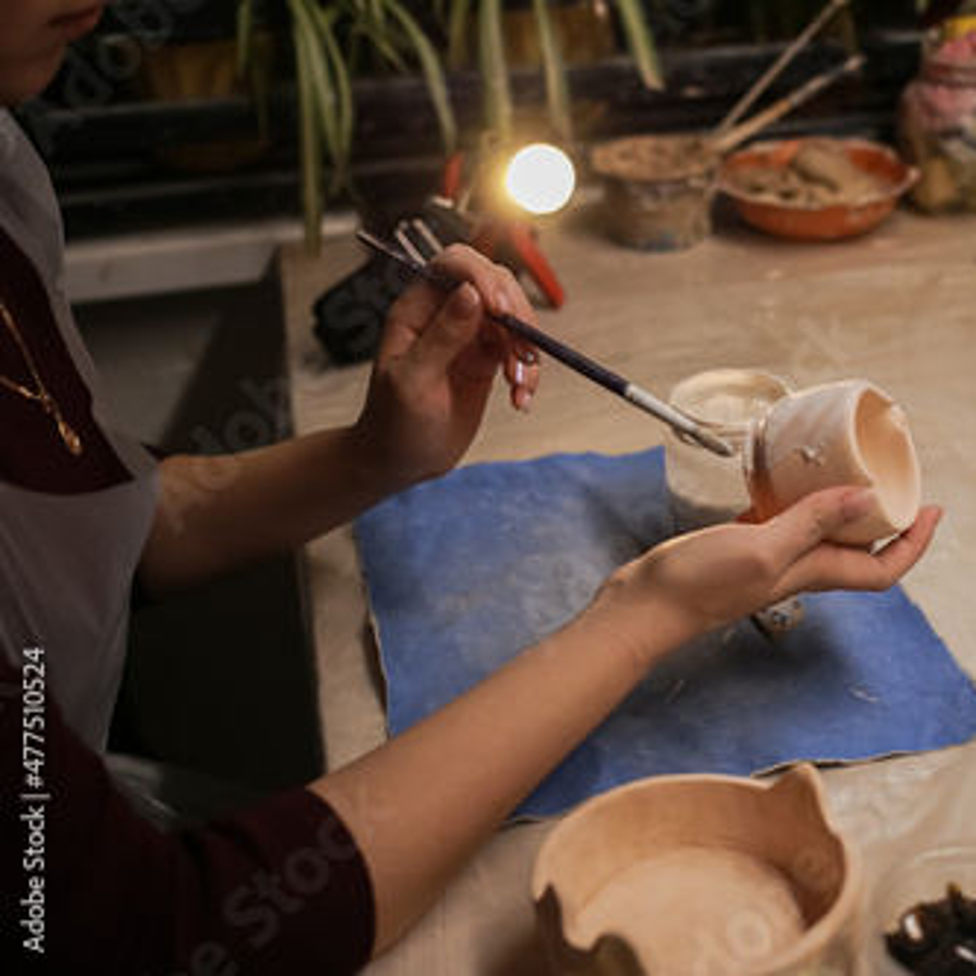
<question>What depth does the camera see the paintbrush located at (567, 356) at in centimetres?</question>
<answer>101.8 centimetres</answer>
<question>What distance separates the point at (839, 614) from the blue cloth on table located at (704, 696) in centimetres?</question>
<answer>9.3 centimetres</answer>
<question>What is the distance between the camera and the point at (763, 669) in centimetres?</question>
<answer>101.5 centimetres</answer>
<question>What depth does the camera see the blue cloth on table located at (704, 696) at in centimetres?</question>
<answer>99.8 centimetres</answer>
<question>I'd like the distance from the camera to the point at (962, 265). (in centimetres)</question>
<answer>146.3 centimetres</answer>
